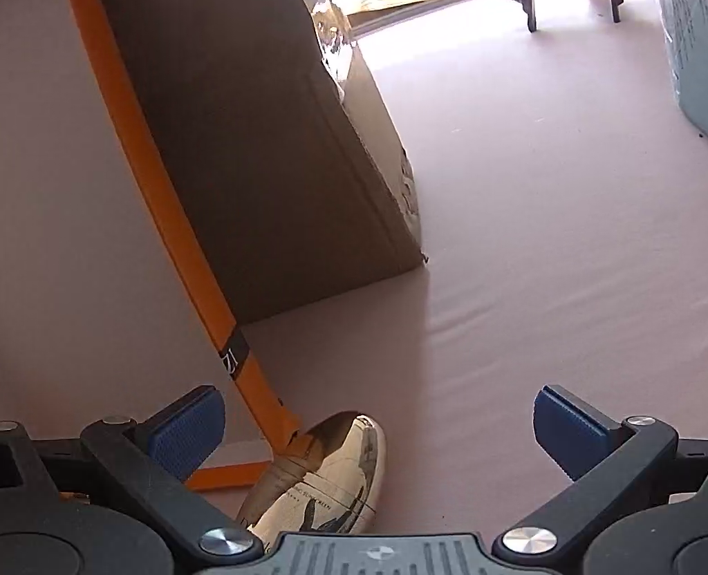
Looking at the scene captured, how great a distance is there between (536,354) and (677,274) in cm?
9.1

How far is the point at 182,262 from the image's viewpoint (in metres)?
0.217

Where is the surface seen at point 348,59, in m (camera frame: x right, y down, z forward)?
(-0.004, -0.146, 0.309)

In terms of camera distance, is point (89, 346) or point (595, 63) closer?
point (89, 346)

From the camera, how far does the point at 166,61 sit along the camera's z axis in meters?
0.230

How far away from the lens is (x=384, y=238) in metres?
0.317

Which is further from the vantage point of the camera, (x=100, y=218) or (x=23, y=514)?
(x=100, y=218)

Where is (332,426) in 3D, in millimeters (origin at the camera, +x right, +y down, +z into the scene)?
(-10, 62, 225)

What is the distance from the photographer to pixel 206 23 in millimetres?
221

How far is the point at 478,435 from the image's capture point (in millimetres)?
228

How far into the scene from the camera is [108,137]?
0.652 ft

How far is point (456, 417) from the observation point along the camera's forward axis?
24.1 centimetres

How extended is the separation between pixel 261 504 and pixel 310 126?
187 mm

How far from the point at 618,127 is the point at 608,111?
1.22 inches

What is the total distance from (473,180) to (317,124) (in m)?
0.167

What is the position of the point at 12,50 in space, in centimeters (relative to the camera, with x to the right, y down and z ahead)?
(-16.5, -11.0, 18.8)

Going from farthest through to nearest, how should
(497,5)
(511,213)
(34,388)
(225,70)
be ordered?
(497,5)
(511,213)
(34,388)
(225,70)

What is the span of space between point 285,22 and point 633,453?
23.2 centimetres

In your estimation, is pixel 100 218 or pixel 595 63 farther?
pixel 595 63

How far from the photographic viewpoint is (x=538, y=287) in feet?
0.914

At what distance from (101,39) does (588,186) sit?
30.7 cm

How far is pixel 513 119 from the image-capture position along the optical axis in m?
0.433

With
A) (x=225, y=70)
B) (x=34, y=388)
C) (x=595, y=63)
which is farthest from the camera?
(x=595, y=63)
